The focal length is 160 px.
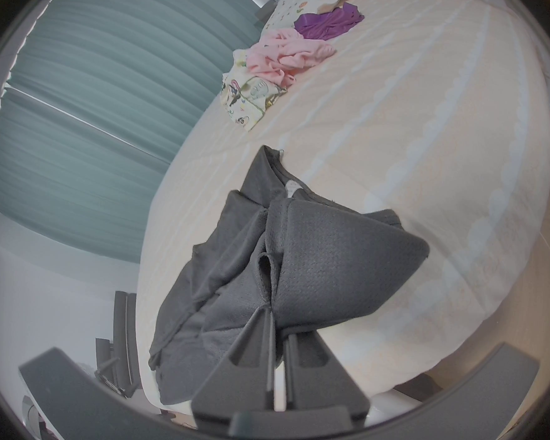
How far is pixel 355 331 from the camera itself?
0.092 meters

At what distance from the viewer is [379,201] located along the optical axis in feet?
0.369

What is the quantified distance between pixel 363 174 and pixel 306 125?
119 mm

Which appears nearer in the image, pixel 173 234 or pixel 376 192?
pixel 376 192

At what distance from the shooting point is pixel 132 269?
177.2cm

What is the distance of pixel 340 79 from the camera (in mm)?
186

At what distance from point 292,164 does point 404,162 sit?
12.3 cm

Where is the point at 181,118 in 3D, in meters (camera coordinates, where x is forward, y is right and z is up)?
(1.190, -0.844, 0.924)

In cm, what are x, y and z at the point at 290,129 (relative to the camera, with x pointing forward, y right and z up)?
(22.1, 2.2, 13.4)

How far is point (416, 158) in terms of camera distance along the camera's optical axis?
10.0 cm

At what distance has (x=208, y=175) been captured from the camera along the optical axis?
37.6 centimetres

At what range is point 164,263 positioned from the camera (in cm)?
41.4

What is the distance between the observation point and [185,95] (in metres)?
1.086

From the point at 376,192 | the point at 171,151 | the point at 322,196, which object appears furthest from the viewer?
the point at 171,151

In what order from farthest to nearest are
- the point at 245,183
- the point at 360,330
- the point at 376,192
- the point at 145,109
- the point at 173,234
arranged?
1. the point at 145,109
2. the point at 173,234
3. the point at 245,183
4. the point at 376,192
5. the point at 360,330

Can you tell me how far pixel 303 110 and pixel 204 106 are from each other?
1493mm

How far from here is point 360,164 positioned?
133mm

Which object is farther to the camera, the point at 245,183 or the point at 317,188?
the point at 245,183

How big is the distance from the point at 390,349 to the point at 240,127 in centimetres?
44.6

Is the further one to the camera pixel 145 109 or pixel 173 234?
pixel 145 109

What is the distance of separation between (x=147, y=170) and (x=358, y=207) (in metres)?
1.861

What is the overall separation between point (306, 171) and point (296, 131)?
0.079 meters

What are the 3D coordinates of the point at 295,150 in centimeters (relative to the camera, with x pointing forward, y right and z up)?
(19.7, 2.6, 8.9)
